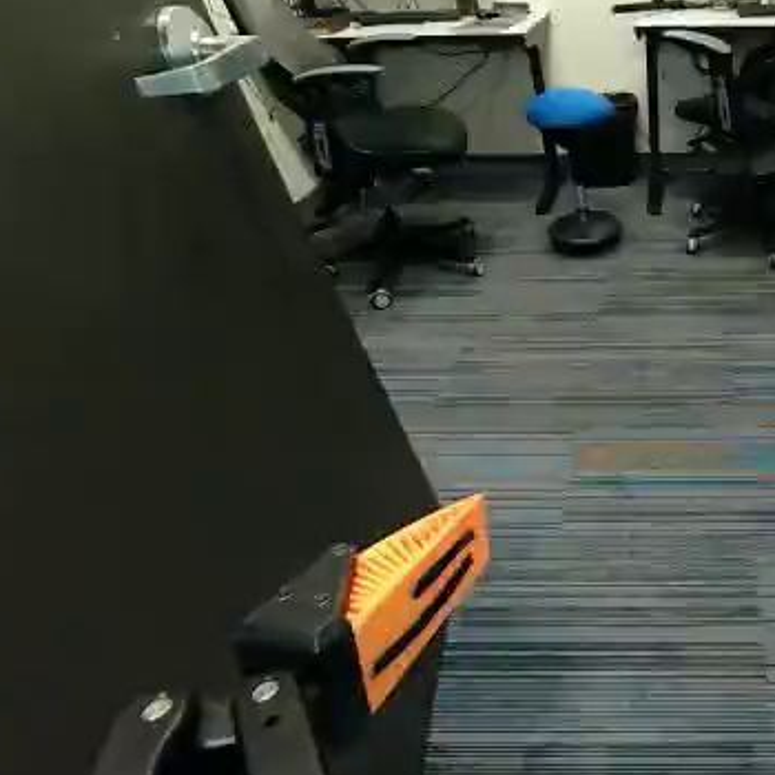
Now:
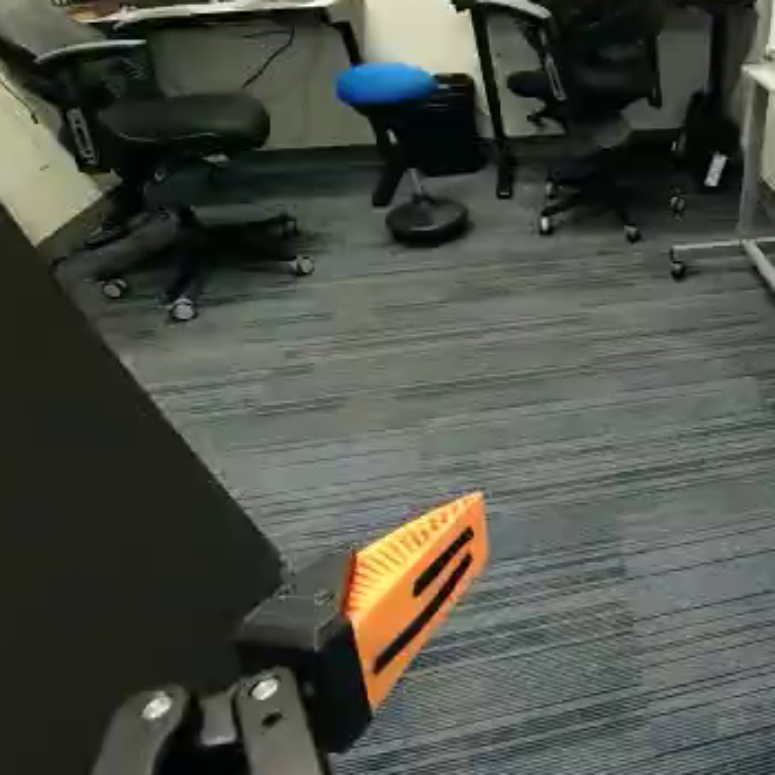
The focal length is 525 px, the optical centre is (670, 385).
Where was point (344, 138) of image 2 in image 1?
[516, 148]
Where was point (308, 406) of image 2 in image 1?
[479, 402]
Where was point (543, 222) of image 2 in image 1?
[691, 242]
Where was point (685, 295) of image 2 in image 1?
out of view
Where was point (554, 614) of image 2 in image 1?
[689, 643]
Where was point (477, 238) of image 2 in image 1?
[627, 252]
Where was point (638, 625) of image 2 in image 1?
[770, 671]
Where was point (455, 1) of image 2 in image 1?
[638, 30]
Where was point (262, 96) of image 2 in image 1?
[455, 109]
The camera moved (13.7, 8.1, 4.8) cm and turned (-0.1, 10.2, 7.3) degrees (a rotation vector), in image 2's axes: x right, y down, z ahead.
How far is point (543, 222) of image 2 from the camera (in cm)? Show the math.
Match in image 1: (691, 242)
Lens distortion: small
Corrected for the turn = (691, 242) rotated by (0.1, -10.2, -7.3) degrees = (579, 244)
Disparity in x = 579 - 543 = 36 px
Pixels from centre = 579 - 670 = -91 px
Depth = (focal length · move right - pixels from centre · move ahead) / disparity = (525 · 13.7 - (-91) · 4.8) / 36 = (7192.5 - (-436.8)) / 36 = 7629.3 / 36 = 211.9 cm
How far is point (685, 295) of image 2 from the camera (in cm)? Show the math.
Match in image 1: out of view, so can't triangulate
Estimated depth ≈ 181.8 cm
